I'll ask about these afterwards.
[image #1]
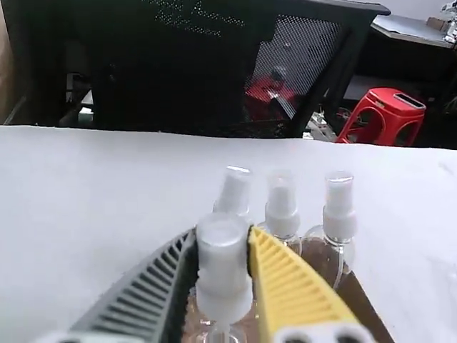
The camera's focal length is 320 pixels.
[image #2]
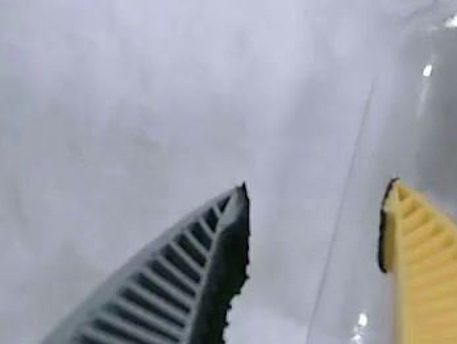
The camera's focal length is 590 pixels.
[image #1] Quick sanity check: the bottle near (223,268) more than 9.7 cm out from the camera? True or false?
True.
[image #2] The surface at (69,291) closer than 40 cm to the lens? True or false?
True.
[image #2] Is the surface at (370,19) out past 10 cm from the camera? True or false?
True.
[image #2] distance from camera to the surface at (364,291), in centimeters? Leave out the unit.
16.8
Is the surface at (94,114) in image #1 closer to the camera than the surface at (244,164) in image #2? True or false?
False.
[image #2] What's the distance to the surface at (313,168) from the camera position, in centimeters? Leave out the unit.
17.4
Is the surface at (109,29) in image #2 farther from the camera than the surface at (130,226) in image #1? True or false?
False.
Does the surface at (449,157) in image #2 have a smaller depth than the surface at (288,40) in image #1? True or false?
True.
